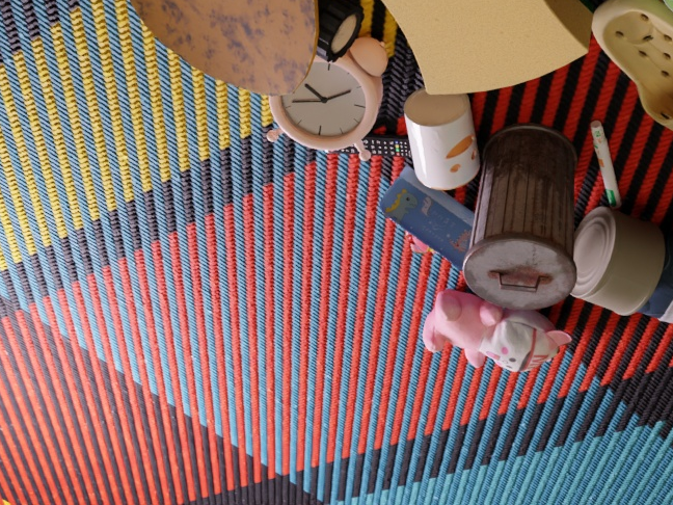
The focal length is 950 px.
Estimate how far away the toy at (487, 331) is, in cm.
143.0
